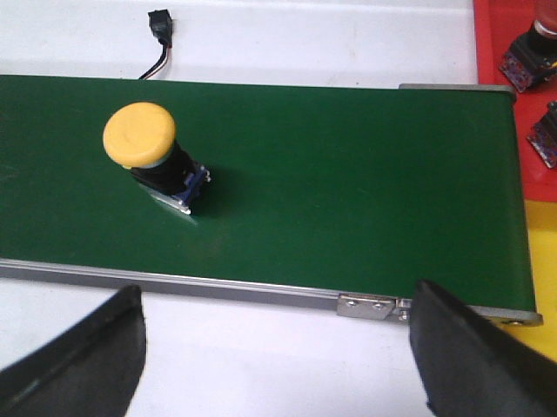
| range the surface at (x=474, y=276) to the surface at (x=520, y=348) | 18.5 centimetres |
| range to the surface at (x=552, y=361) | 7.5 centimetres |
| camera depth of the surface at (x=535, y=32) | 32.4 centimetres |
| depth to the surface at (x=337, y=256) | 26.2 centimetres |
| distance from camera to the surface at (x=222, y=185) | 28.9 centimetres |
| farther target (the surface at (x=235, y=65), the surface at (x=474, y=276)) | The surface at (x=235, y=65) |
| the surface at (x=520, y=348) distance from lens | 7.9 centimetres |
